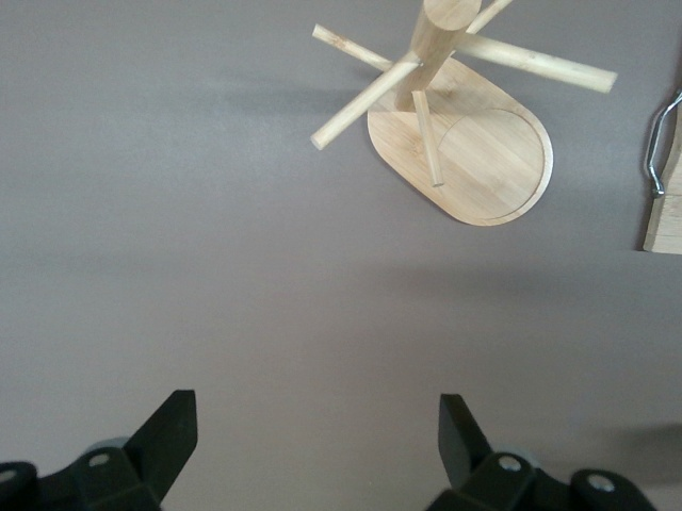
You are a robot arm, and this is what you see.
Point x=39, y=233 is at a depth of 516 millimetres.
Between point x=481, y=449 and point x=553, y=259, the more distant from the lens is point x=553, y=259.
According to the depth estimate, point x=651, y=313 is 493 millimetres from the camera.
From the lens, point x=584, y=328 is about 502 millimetres away.
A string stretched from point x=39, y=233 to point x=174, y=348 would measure 221 millimetres.
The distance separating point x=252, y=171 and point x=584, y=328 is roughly 444 millimetres.
